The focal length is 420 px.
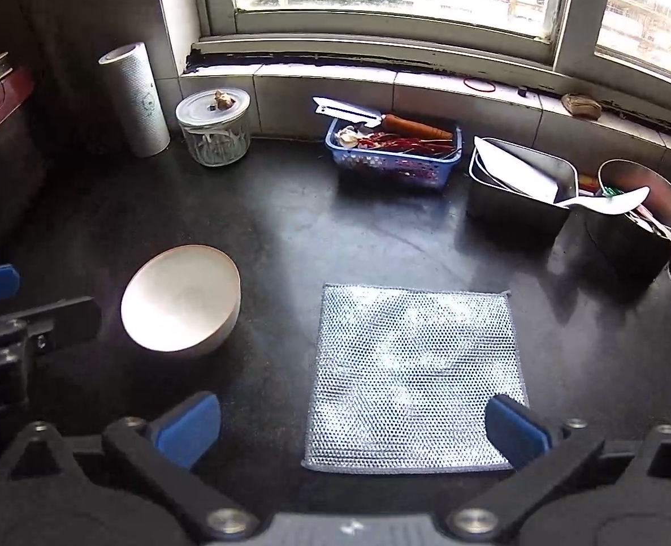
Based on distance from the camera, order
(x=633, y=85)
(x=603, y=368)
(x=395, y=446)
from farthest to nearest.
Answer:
(x=633, y=85), (x=603, y=368), (x=395, y=446)

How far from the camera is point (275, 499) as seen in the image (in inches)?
11.50

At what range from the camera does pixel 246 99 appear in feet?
1.722

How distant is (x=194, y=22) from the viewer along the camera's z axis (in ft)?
1.826

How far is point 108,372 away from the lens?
0.369m

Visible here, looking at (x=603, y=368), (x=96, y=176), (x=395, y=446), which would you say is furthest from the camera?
(x=96, y=176)

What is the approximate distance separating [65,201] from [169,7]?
1.076 feet

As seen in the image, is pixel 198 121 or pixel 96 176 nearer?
pixel 198 121

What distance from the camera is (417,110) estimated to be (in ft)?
1.718

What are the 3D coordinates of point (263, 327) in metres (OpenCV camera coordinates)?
(-0.070, 0.052, 0.397)

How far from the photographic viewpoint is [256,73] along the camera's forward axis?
0.543 meters

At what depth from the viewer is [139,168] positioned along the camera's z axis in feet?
1.906

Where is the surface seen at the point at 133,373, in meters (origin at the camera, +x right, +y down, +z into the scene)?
(-0.197, 0.094, 0.367)

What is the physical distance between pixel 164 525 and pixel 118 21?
2.178 feet

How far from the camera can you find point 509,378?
34.9cm

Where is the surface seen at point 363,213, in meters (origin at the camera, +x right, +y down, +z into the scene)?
(0.032, -0.070, 0.492)

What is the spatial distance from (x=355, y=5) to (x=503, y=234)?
397mm

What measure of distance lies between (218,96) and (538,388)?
515 millimetres

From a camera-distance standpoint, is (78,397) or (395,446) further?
(78,397)

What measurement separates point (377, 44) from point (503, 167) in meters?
0.244

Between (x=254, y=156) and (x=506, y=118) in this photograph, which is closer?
(x=506, y=118)

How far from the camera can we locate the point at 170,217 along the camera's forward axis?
1.654 ft

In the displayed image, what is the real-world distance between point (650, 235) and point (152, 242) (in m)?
0.586
